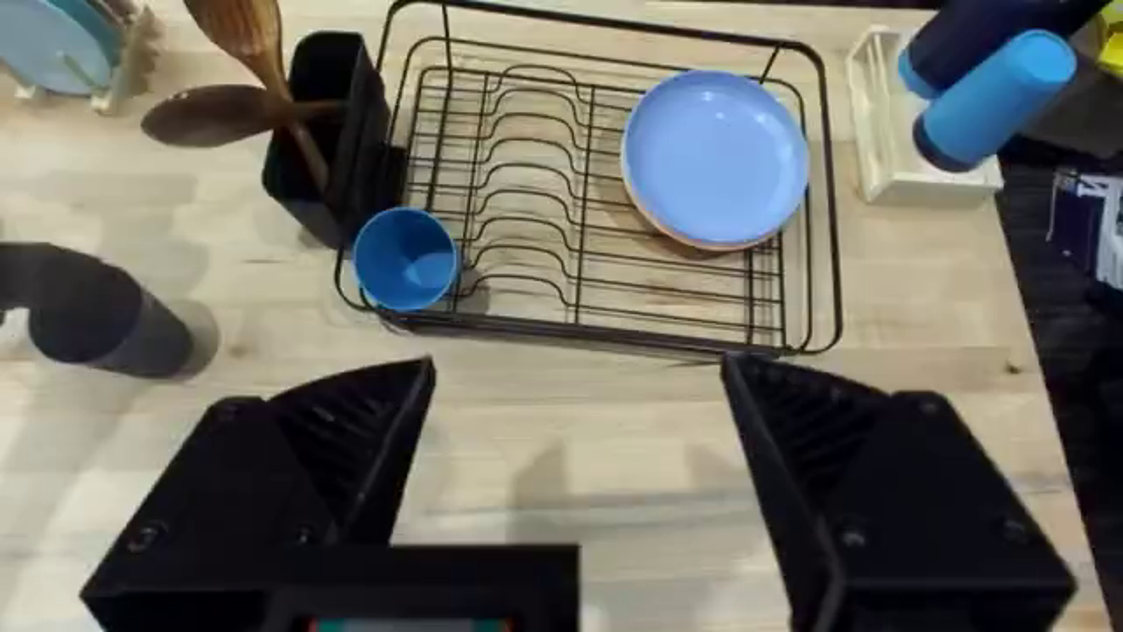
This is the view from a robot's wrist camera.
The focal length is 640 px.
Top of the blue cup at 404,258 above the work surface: 108 millimetres
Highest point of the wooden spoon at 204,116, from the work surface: 232 millimetres
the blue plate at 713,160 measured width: 173 millimetres
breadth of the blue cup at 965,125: 64 millimetres
